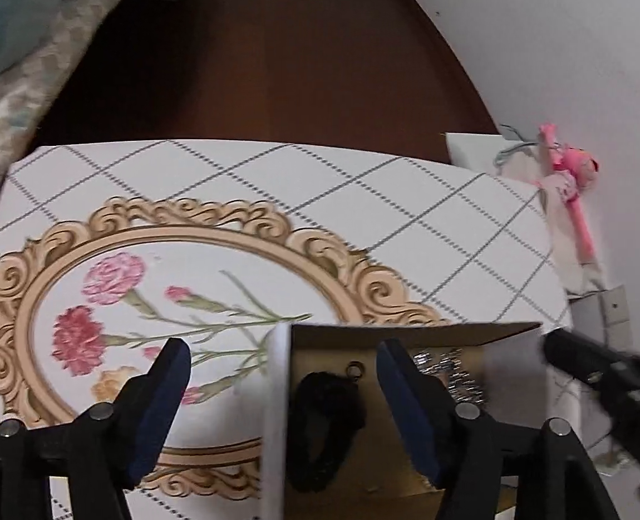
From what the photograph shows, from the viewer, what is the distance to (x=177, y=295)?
0.214 metres

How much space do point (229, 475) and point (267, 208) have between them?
0.191m

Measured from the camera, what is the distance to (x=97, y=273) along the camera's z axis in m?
0.203

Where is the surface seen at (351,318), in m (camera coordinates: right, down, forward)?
(0.022, 0.041, 0.237)

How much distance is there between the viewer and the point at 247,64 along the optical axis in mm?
921

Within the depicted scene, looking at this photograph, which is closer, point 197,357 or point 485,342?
point 197,357

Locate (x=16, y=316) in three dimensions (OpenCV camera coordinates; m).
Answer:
(-0.219, 0.044, 0.174)

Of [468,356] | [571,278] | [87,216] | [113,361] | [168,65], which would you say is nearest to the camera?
[113,361]

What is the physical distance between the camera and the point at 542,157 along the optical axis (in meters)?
0.687

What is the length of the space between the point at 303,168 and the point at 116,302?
0.178 meters

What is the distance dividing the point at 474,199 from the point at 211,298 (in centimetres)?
25.7

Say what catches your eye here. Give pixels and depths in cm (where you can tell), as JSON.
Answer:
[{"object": "black band", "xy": [326, 420]}, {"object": "small metal ring", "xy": [354, 367]}, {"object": "table", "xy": [390, 209], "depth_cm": 27.9}, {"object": "white cardboard box", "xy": [276, 431], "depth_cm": 13.6}, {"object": "silver chain", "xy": [443, 367]}]

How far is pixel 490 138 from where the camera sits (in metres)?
0.695

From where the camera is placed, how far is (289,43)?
100.6 cm

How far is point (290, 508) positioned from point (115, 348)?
0.156m

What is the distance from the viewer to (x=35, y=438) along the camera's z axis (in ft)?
0.181

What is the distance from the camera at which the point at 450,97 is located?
1.099 meters

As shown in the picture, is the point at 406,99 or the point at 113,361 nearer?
the point at 113,361
